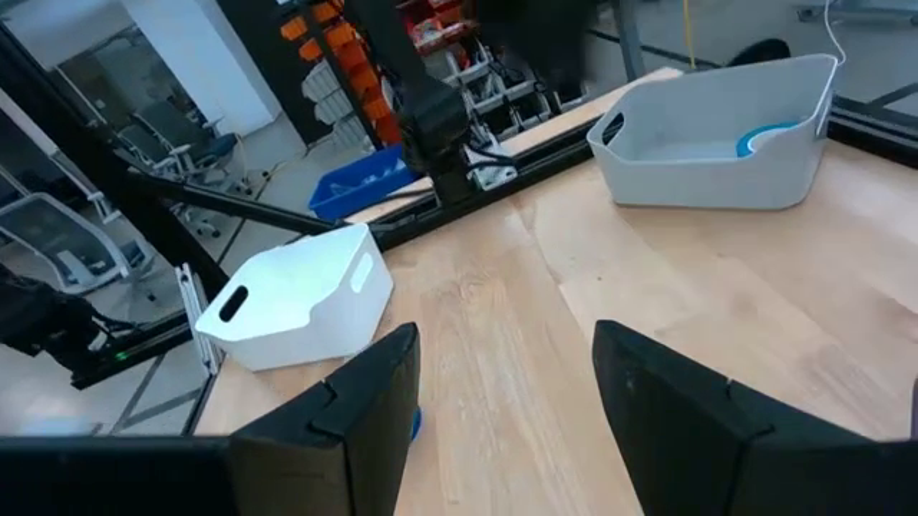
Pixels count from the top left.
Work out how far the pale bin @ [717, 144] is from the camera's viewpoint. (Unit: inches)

20.1 in

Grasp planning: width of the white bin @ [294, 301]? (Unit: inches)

8.6 in

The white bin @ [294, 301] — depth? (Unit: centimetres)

59.0 cm

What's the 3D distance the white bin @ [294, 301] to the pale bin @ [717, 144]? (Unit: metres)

0.533 m

